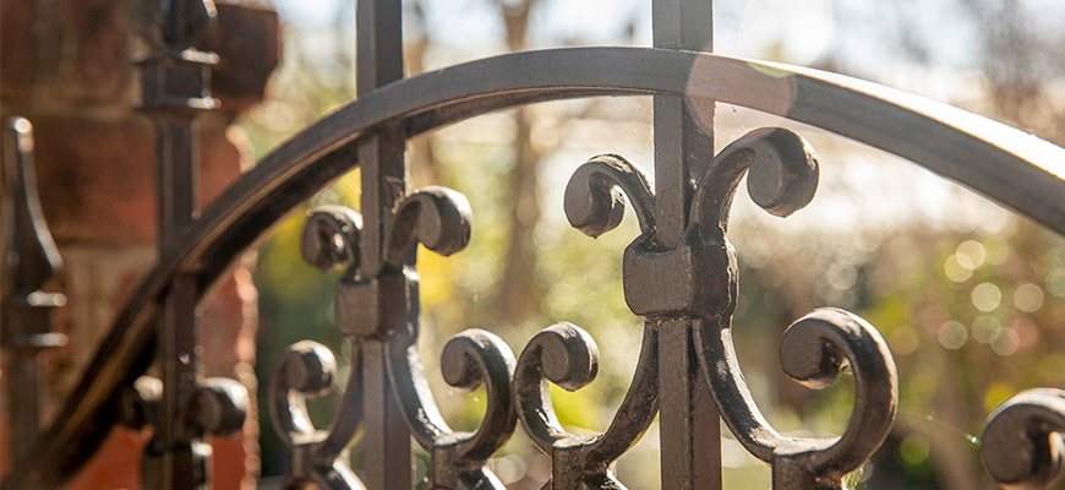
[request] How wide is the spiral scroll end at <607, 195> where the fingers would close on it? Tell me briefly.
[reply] Just about 3.9 cm.
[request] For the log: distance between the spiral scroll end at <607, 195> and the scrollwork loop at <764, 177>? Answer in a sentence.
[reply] I get 8.9 cm.
